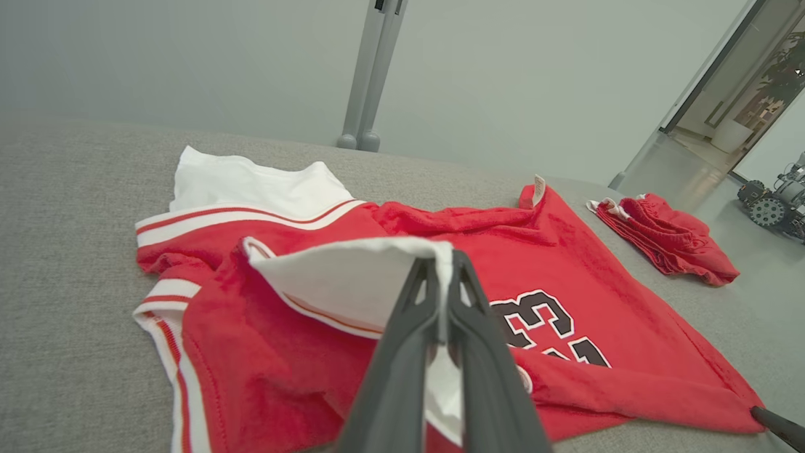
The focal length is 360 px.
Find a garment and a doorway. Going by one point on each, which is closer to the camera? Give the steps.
Garment: pixel (665, 232), depth ≈ 42.4 cm
Doorway: pixel (798, 22), depth ≈ 289.6 cm
Comparison: 42.4 < 289.6
Closer to the camera: garment
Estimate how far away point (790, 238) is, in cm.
222.9
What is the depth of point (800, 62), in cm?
287.6
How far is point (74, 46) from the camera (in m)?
0.44
